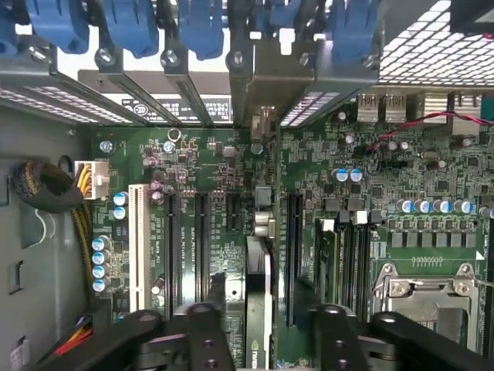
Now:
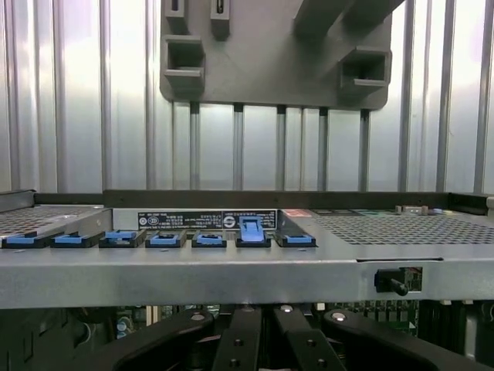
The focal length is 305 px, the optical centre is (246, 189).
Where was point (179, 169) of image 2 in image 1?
hidden
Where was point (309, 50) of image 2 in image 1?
out of view
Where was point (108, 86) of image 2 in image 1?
out of view
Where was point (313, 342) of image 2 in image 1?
on the gripper
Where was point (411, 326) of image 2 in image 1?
[478, 257]
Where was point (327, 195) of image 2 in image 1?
hidden
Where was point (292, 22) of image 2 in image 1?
out of view
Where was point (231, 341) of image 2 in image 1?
on the gripper
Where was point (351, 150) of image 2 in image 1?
hidden
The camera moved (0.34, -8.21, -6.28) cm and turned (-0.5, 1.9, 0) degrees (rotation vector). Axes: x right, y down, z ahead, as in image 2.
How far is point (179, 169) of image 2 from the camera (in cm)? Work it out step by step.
In image 1: hidden, so can't triangulate
Depth by eye ≈ 27.9 cm
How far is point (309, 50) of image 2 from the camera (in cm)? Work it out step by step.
In image 1: out of view, so can't triangulate
Depth by eye ≈ 27.5 cm
